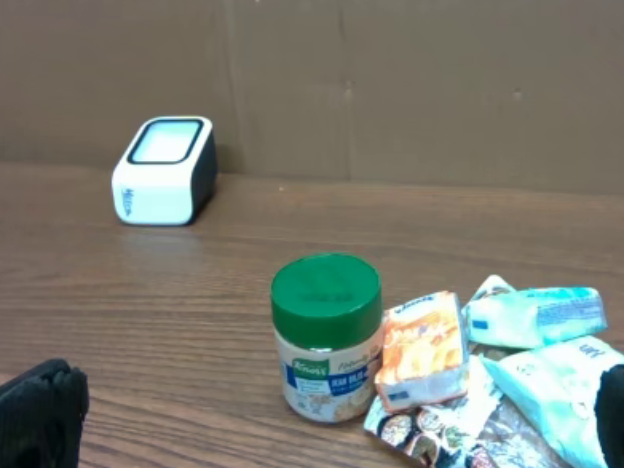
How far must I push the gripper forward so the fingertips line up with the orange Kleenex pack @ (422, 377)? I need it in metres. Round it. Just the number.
0.14
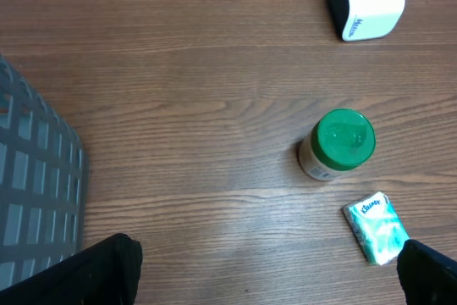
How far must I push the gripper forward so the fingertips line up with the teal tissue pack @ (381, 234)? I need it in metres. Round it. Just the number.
0.18
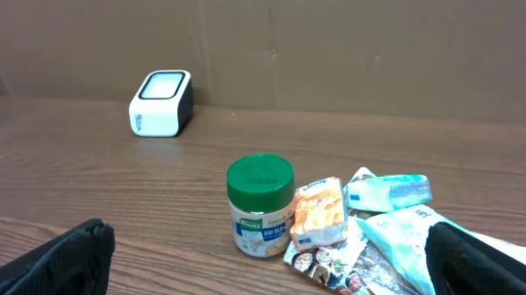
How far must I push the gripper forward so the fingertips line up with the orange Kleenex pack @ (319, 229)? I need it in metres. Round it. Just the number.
0.14
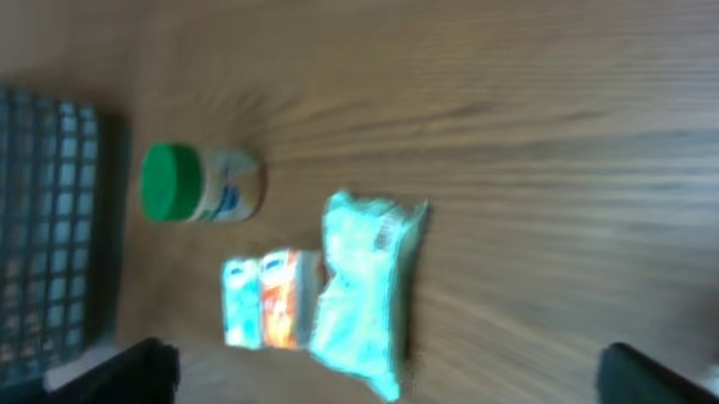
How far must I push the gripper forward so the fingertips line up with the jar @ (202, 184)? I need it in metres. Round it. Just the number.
0.27
